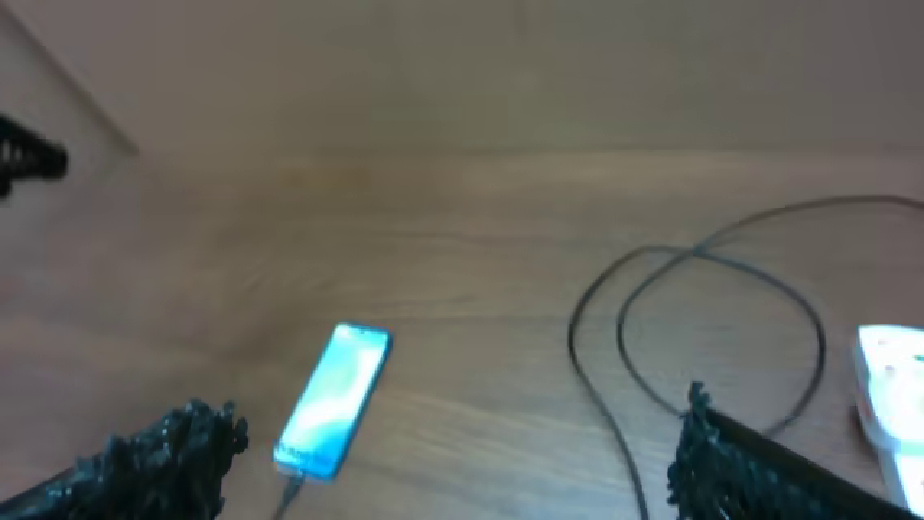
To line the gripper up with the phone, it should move 0.142 metres to the left and 0.286 metres down.
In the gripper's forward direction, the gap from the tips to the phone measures 0.284 metres.
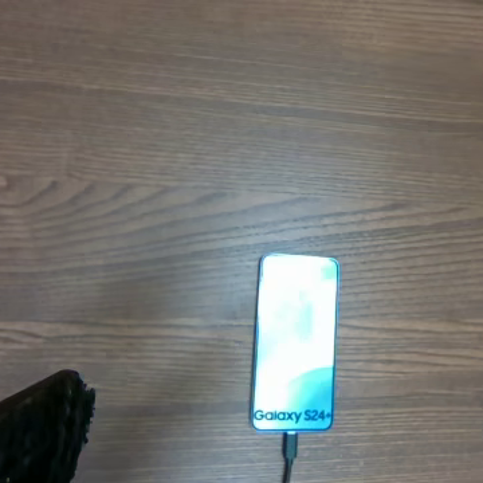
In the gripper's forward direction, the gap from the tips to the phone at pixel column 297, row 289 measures 0.278 metres.
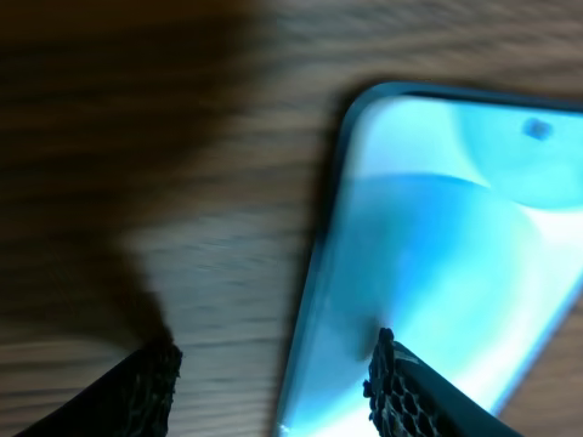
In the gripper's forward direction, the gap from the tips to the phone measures 0.009 metres.
